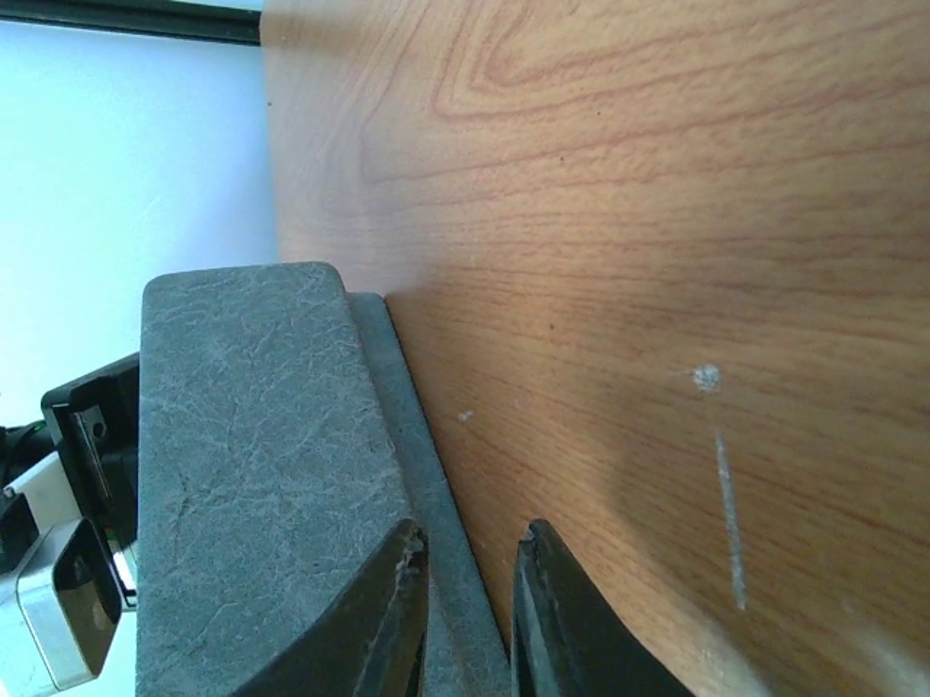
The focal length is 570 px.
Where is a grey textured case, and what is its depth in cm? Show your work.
Position in the image: (285, 446)
Endpoints: (140, 480), (445, 480)
Size in the image = 445 - 140 = 305 px
Physical size ~ 8.3 cm
Depth = focal length * physical size / size in the image = 570 * 8.3 / 305 = 15.5 cm
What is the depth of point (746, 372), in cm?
7.2
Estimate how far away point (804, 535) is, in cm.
6.6
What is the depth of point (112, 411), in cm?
23.2
